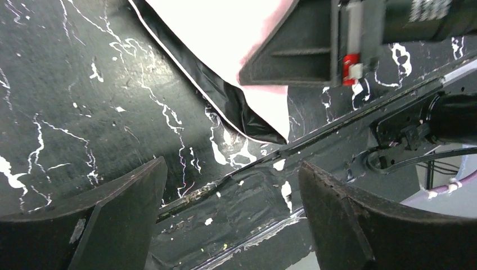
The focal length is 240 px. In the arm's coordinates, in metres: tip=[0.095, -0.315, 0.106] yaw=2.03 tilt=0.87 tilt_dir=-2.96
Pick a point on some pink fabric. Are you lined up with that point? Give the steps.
Pink fabric: pixel (244, 19)
Spot straight below the gripper: (203, 151)
Error right in the picture ≈ 0.036 m
Error up in the picture ≈ 0.123 m
Picture right, in the arm's axes = (cos(yaw), sin(yaw)) = (cos(2.03), sin(2.03)) = (-0.443, 0.896)
Picture up, in the arm's axes = (-sin(yaw), cos(yaw)) = (-0.896, -0.443)
Move = error right × picture right + error up × picture up = 0.036 × (-0.443, 0.896) + 0.123 × (-0.896, -0.443) = (-0.126, -0.022) m
New position = tip + move = (0.095, -0.315) + (-0.126, -0.022) = (-0.031, -0.337) m
Distance to move = √((-0.126)² + (-0.022)²) = 0.128 m
Lined up (within 0.02 m)? 0.128 ≥ 0.02, so no
